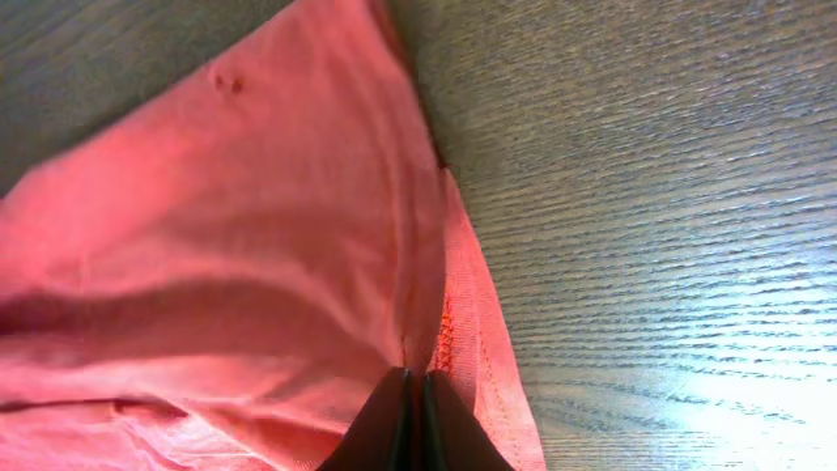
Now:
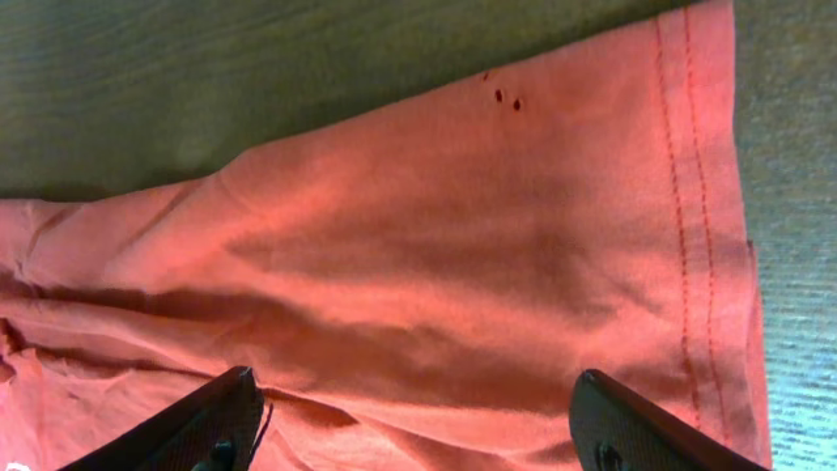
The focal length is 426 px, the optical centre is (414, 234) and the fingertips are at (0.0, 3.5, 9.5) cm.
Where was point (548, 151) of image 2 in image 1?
[276, 123]
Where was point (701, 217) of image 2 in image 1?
[402, 157]
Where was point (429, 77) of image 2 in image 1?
[176, 72]
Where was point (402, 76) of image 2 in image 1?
[154, 75]
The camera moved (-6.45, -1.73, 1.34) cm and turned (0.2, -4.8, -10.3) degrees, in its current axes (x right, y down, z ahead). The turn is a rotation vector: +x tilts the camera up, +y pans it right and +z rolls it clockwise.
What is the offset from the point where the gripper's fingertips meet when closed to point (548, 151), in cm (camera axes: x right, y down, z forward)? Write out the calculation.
In image 1: (276, 123)
Lens distortion: small
With the camera's turn undone = (276, 123) rotated by (-0.2, 4.8, 10.3) degrees = (336, 108)
Disparity in x = 336 - 548 = -212 px
Pixels from centre = 336 - 414 = -78 px
Depth = (focal length * move right - pixels from centre * move ahead) / disparity = (426 * (-6.45) - (-78) * 1.34) / (-212) = (-2747.7 - (-104.52)) / (-212) = -2643.18 / (-212) = 12.5 cm
Right of the camera = (x - centre x) * depth / focal length = (548 - 414) * 12.5 / 426 = 3.9 cm
Down from the camera = (y - centre y) * depth / focal length = (151 - 234) * 12.5 / 426 = -2.4 cm
Offset = (right, down, depth) - fingertips = (3.9, -2.4, 12.5) - (0.0, 3.5, 9.5) = (3.9, -5.9, 3.0) cm
Between the fingers? no
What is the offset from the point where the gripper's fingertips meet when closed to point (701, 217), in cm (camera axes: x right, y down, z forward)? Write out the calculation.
In image 1: (402, 157)
Lens distortion: small
With the camera's turn undone = (402, 157) rotated by (-0.2, 4.8, 10.3) degrees = (451, 161)
Disparity in x = 451 - 701 = -250 px
Pixels from centre = 451 - 414 = 37 px
Depth = (focal length * move right - pixels from centre * move ahead) / disparity = (426 * (-6.45) - 37 * 1.34) / (-250) = (-2747.7 - 49.58) / (-250) = -2797.28 / (-250) = 11.2 cm
Right of the camera = (x - centre x) * depth / focal length = (701 - 414) * 11.2 / 426 = 7.5 cm
Down from the camera = (y - centre y) * depth / focal length = (217 - 234) * 11.2 / 426 = -0.4 cm
Offset = (right, down, depth) - fingertips = (7.5, -0.4, 11.2) - (0.0, 3.5, 9.5) = (7.5, -3.9, 1.7) cm
Between the fingers? no
